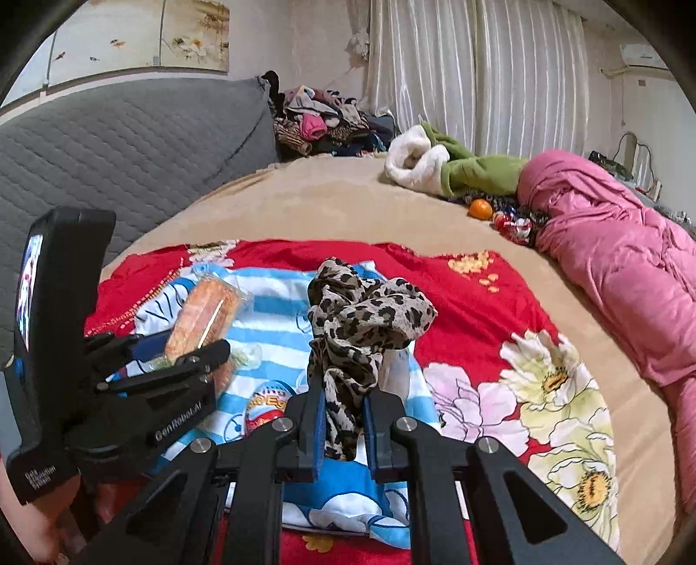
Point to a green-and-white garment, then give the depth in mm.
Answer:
(444, 170), 688 mm

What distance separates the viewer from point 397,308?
11.4 cm

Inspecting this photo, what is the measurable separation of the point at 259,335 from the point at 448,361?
212 mm

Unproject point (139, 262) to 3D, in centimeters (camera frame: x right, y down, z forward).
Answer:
(-44.6, -9.0, 44.9)

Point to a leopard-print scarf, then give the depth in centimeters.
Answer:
(366,313), 11.0 centimeters

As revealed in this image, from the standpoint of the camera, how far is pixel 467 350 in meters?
0.268

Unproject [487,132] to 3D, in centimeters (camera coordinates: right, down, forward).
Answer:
(124.8, -150.5, 174.7)

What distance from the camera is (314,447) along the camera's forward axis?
2.73 inches

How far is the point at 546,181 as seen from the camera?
17.34 inches

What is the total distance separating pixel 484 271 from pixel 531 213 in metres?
0.297

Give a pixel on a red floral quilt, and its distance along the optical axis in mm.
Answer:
(500, 348), 261 mm

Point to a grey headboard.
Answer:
(131, 144)

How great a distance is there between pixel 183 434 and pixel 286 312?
0.214 metres

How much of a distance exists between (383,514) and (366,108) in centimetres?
259.2

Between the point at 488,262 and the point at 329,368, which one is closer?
the point at 329,368

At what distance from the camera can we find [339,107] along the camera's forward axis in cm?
151.0

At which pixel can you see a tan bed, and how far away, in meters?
(326, 204), 0.669 meters

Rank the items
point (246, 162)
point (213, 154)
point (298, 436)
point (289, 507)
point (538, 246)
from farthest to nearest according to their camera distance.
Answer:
1. point (246, 162)
2. point (213, 154)
3. point (538, 246)
4. point (289, 507)
5. point (298, 436)

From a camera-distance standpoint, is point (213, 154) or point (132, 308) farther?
point (213, 154)

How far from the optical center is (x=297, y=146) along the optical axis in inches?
55.16

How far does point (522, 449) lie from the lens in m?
0.170

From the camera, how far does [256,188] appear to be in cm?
84.4
